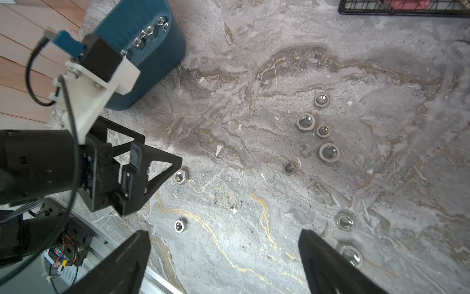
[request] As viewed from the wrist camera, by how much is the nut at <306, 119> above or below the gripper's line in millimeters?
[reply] 11 mm up
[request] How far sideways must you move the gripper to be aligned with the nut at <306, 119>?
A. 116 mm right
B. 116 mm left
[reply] A.
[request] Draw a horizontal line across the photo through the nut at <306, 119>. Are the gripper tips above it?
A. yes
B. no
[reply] B.
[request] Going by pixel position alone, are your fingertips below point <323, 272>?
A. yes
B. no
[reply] B.
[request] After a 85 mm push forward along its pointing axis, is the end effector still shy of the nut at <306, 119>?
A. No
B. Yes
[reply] B.
